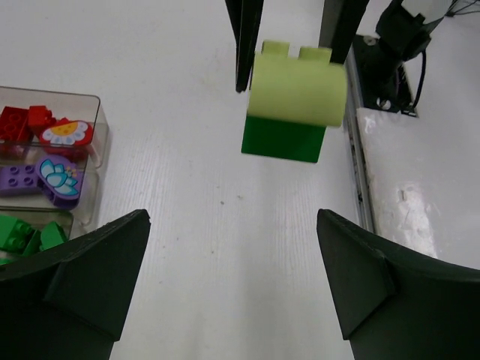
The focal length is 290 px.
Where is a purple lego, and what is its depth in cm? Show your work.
Position in the image: (19, 180)
Edges: (17, 166), (20, 194)
Size in pixels = √((20 - 17)² + (194 - 166)²) = 28 px
Real size ≈ 3.5 cm
Depth = focal length · real size / size in pixels = 290 · 3.5 / 28 = 36.2 cm
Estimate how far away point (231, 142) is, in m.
0.465
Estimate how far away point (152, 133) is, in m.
0.443
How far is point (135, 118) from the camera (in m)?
0.447
